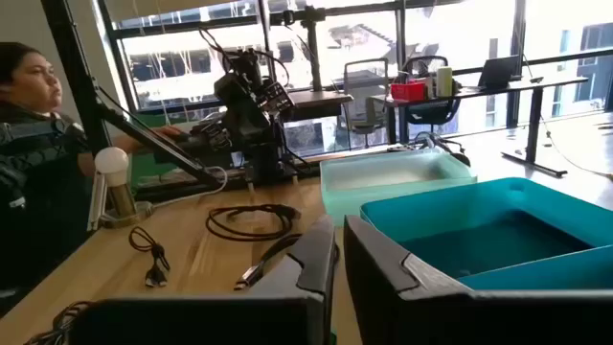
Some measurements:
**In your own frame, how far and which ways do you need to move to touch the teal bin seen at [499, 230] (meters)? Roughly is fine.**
right 0.26 meters; down 0.18 meters; forward 0.29 meters

